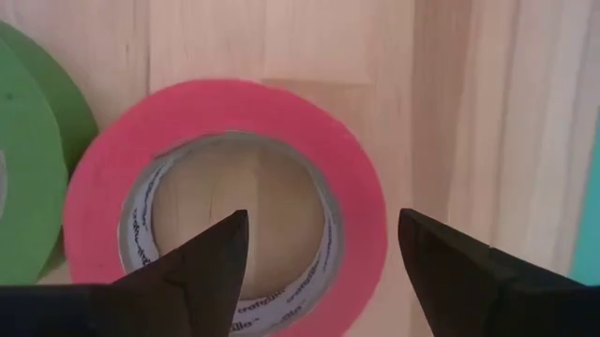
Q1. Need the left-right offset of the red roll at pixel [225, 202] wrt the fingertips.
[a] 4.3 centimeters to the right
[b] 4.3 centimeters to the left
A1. b

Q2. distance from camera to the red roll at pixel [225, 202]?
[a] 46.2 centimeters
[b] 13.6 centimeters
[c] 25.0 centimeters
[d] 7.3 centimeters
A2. b

